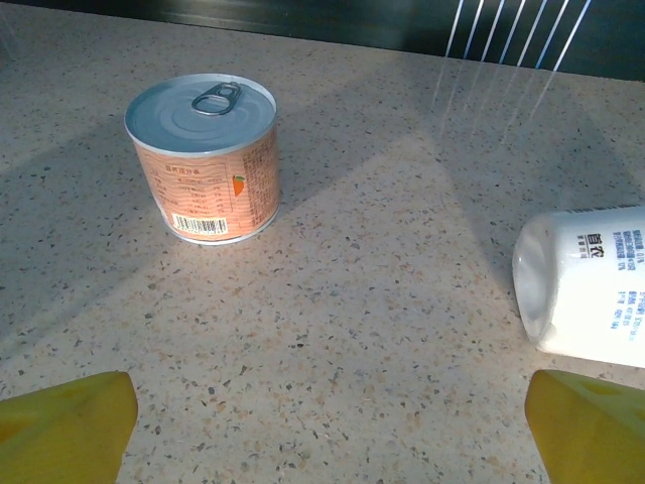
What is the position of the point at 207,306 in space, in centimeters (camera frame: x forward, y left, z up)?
(19.5, 5.8, -3.0)

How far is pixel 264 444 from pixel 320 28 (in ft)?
1.297

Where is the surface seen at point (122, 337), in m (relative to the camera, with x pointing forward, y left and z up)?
(0.182, 0.093, -0.042)

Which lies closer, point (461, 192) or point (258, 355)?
point (258, 355)

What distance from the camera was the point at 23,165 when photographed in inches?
10.11

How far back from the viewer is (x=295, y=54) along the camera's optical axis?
0.390 m

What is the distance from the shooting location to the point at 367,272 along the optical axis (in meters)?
0.215

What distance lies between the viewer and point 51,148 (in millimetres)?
270

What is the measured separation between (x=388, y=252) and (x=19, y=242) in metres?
0.205

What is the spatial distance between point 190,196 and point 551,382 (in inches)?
6.61

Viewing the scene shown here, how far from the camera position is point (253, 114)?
19.9 cm

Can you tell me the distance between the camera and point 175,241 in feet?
0.727

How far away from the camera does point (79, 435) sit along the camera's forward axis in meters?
0.075

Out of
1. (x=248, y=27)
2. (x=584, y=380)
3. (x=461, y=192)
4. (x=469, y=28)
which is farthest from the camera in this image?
(x=248, y=27)

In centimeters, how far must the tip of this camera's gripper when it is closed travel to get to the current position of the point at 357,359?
9.1

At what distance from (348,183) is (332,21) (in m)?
0.233

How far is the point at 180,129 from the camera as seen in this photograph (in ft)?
0.616

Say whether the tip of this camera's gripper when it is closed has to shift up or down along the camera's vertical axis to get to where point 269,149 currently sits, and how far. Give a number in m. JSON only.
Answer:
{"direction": "up", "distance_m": 0.084}

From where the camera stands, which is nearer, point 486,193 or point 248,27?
point 486,193

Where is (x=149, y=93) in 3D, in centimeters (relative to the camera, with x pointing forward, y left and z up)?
(20.1, 9.0, 7.9)

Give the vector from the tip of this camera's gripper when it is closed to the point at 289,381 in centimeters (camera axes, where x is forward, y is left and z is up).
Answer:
(8.0, 1.6, -2.5)

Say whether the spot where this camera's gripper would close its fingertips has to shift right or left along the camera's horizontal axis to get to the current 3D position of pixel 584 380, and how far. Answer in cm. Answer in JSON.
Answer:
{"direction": "right", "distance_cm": 5.3}

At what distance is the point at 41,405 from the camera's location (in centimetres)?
7.3

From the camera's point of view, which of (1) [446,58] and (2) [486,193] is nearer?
(2) [486,193]

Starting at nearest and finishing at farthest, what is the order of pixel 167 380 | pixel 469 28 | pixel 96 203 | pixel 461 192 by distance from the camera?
1. pixel 167 380
2. pixel 96 203
3. pixel 461 192
4. pixel 469 28

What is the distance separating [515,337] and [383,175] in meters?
0.132

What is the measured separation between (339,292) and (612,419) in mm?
145
